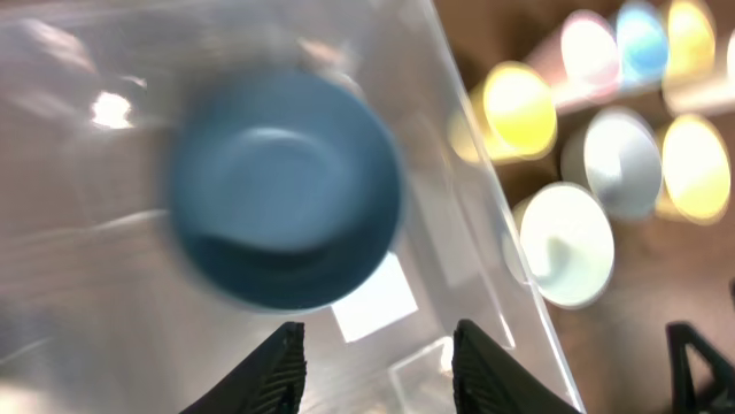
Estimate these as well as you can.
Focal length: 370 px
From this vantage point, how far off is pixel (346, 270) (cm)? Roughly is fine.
30
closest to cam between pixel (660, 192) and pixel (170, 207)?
pixel (170, 207)
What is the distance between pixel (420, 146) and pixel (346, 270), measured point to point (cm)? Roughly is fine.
16
